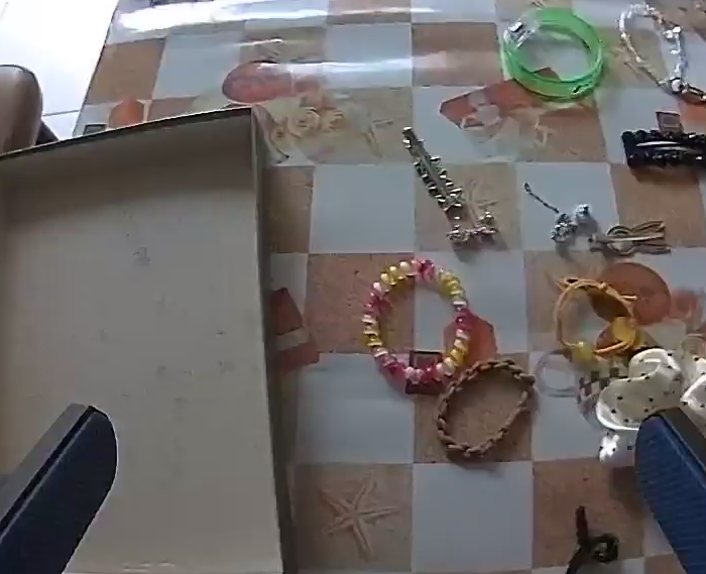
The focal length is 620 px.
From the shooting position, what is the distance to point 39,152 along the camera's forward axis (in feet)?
1.33

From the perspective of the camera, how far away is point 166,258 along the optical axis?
393mm

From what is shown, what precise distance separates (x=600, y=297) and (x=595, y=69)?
0.555 feet

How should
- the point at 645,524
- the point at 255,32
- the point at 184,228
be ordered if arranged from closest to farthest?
the point at 645,524
the point at 184,228
the point at 255,32

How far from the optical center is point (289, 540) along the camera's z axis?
316 mm

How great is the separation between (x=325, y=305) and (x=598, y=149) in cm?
21.2

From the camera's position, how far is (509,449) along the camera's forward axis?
33.6 cm

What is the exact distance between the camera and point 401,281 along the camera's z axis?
1.237 feet

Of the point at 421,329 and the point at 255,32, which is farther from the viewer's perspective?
the point at 255,32

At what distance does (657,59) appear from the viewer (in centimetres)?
41.7

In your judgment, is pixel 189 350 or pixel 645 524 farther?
pixel 189 350

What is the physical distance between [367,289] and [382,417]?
0.258 feet

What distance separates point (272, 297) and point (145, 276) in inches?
3.42

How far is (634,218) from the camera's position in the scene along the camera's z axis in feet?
1.23

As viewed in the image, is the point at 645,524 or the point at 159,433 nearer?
the point at 645,524

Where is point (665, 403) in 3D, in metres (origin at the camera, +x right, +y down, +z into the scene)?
(0.167, 0.066, 0.303)

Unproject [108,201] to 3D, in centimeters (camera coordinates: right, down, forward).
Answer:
(-17.2, -5.8, 41.2)

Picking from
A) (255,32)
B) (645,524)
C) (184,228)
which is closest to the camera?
(645,524)

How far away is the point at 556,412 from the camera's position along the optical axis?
0.34m

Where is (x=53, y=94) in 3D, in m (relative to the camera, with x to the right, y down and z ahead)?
(-0.663, -0.410, 1.212)

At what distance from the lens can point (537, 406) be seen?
342mm

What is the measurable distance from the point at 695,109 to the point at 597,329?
7.62 inches

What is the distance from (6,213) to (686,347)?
472 millimetres
